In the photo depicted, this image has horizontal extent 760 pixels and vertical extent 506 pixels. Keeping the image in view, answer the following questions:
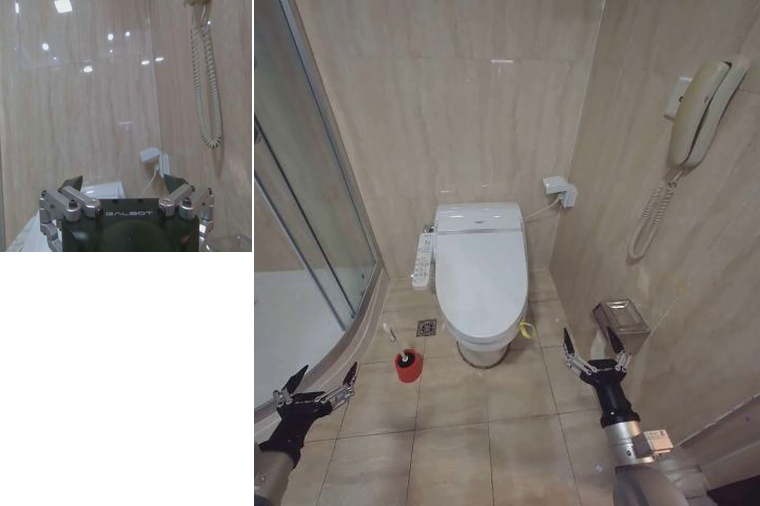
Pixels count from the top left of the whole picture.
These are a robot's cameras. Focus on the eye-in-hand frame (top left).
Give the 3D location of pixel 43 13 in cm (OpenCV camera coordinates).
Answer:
(-54.8, -56.3, 111.1)

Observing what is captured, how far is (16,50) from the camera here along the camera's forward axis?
1.087 meters

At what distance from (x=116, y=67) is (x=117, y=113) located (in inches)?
8.86

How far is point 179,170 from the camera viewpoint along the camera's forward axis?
69.9cm

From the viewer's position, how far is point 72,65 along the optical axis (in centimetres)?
109.9

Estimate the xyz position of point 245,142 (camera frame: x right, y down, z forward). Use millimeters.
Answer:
(228, 23, 333)

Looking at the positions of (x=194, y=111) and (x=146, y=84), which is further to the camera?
(x=146, y=84)

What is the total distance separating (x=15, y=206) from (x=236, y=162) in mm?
1119

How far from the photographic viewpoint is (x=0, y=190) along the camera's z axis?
0.979 meters

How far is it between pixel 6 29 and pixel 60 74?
0.430 metres

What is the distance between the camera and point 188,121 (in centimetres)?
59.0

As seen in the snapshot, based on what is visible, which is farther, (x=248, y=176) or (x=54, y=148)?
(x=54, y=148)

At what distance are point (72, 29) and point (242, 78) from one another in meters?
1.048

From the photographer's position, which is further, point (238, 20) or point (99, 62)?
point (99, 62)

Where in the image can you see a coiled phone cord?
(214, 93)

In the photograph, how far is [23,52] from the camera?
1089 millimetres

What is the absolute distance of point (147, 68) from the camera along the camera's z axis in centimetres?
109.9

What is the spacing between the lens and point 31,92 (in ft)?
3.516
